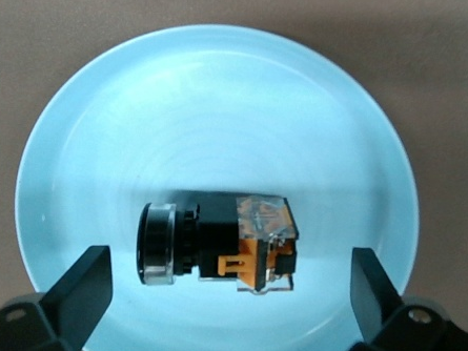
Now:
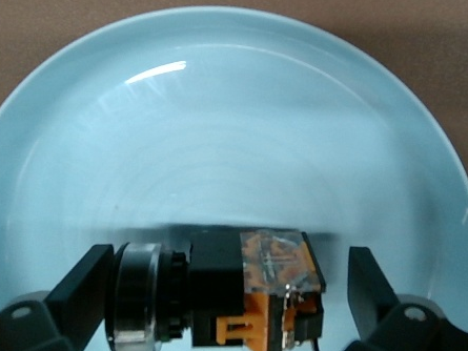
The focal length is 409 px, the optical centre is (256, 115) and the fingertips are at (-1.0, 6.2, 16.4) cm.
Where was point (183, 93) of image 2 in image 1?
[193, 88]
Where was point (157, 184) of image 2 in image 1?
[171, 158]
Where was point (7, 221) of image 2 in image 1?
[53, 185]
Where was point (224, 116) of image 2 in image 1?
[225, 106]
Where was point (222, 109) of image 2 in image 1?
[223, 101]
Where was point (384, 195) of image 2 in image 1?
[347, 171]
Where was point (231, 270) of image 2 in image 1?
[229, 223]
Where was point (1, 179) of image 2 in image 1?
[49, 152]
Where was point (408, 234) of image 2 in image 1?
[365, 201]
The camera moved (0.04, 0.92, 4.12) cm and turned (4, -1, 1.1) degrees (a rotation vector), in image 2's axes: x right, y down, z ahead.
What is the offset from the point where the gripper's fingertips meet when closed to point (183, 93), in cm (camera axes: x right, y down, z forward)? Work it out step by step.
Same point in image 1: (193, 88)
Lens distortion: small
Without the rotation = (193, 88) rotated by (-4, 1, -1.1) degrees = (200, 118)
Disparity in y = 118 - 93 = 25 px
Pixels from centre = 118 - 115 = 3 px
Depth = (focal length * move down - pixels from centre * move ahead) / disparity = (409 * 0.92 - 3 * 4.12) / 25 = (376.28 - 12.36) / 25 = 363.92 / 25 = 14.6 cm
Right of the camera = (x - centre x) * depth / focal length = (183 - 256) * 14.6 / 409 = -2.6 cm
Down from the camera = (y - centre y) * depth / focal length = (93 - 115) * 14.6 / 409 = -0.8 cm
Offset = (right, down, depth) - fingertips = (-2.6, -0.8, 14.6) - (-1.0, 6.2, 16.4) = (-1.6, -7.0, -1.8) cm
Between the fingers? no
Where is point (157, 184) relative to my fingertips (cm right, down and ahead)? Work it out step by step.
Same point in image 1: (171, 158)
Lens distortion: small
Without the rotation = (171, 158) rotated by (-4, 1, -1.1) degrees = (179, 189)
Disparity in x = 179 - 157 = 22 px
Pixels from centre = 179 - 256 = -77 px
Depth = (focal length * move right - pixels from centre * move ahead) / disparity = (409 * 0.04 - (-77) * 4.12) / 22 = (16.36 - (-317.24)) / 22 = 333.6 / 22 = 15.2 cm
Right of the camera = (x - centre x) * depth / focal length = (157 - 256) * 15.2 / 409 = -3.7 cm
Down from the camera = (y - centre y) * depth / focal length = (184 - 115) * 15.2 / 409 = 2.6 cm
Offset = (right, down, depth) - fingertips = (-3.7, 2.6, 15.2) - (-1.0, 6.2, 16.4) = (-2.7, -3.6, -1.2) cm
Between the fingers? no
